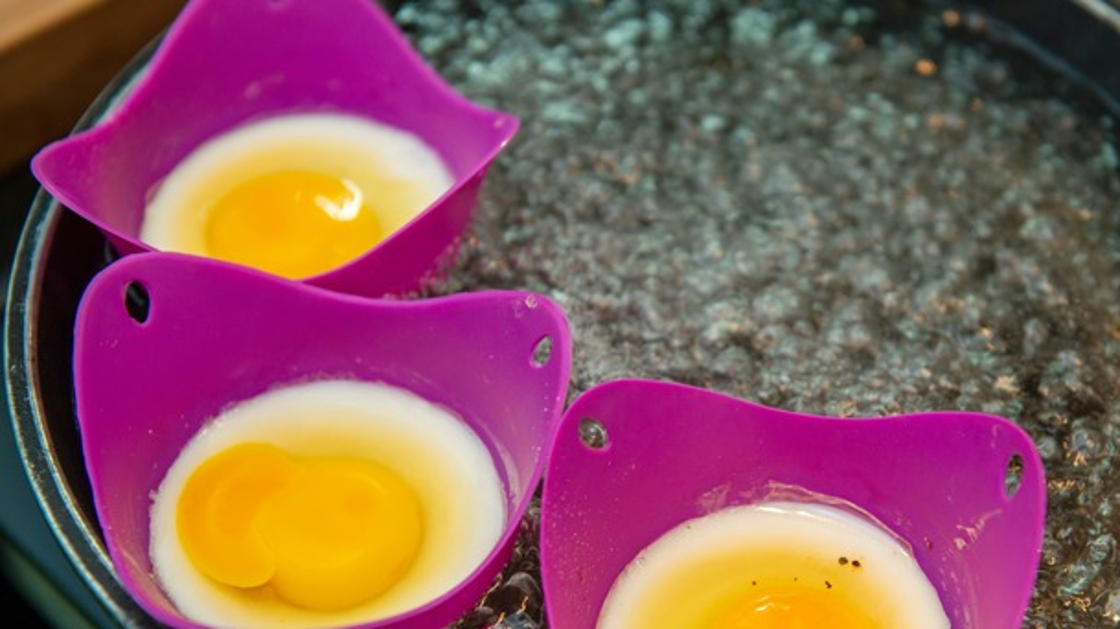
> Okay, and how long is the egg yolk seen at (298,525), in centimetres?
Approximately 4.5 cm
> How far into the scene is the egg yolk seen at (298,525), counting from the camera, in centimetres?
Approximately 36.4 cm
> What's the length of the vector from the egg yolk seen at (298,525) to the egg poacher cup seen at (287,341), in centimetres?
Approximately 4.4 cm
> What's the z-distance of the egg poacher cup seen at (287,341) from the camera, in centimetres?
Approximately 39.0 cm
